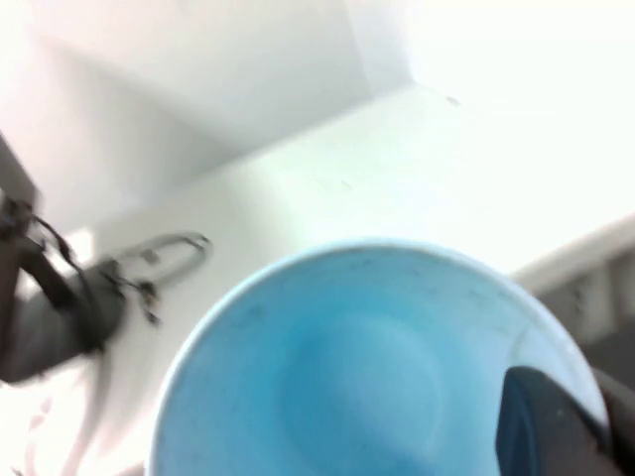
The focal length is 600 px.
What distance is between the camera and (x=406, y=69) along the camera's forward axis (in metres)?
1.025

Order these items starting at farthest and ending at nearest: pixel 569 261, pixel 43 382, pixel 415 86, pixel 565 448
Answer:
pixel 415 86, pixel 43 382, pixel 569 261, pixel 565 448

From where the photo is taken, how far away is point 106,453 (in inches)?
22.92

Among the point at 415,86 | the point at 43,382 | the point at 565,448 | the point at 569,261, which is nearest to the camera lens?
the point at 565,448

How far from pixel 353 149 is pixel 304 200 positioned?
0.437 feet

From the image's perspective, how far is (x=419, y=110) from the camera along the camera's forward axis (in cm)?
92.9

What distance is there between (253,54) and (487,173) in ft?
1.733

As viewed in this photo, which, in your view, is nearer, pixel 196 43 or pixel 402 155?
pixel 402 155

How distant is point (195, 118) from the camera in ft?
3.588

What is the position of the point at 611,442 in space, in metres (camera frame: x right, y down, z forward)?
(0.047, 0.031, 0.095)

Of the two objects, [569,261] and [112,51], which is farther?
[112,51]

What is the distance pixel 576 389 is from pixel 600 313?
625 millimetres

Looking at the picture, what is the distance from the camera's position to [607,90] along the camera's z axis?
2.225 feet

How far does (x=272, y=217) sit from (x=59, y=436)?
0.370 metres

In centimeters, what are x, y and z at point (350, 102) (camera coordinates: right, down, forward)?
(8.1, -28.0, 117.5)

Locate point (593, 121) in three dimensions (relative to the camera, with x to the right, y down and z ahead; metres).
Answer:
(0.339, -0.148, 0.721)

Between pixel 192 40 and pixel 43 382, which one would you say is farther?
pixel 192 40

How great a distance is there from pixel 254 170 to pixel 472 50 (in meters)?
0.369

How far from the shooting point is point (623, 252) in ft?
2.017

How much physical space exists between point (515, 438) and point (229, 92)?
3.447 ft

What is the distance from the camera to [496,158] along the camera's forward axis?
0.751 meters

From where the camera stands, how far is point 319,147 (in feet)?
3.089

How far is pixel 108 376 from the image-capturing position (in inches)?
26.49
